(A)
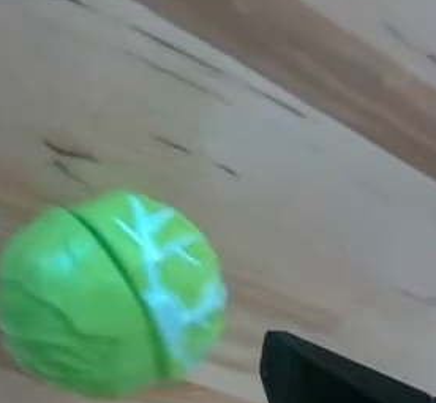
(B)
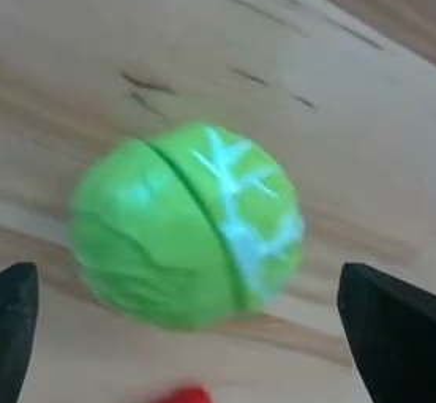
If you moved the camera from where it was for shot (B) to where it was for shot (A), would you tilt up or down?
up
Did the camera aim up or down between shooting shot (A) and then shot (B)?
down
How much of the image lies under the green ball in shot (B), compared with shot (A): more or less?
more
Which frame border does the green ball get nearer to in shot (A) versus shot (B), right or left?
left
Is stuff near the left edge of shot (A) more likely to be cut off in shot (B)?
no
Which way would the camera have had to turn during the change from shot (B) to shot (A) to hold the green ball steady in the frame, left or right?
left
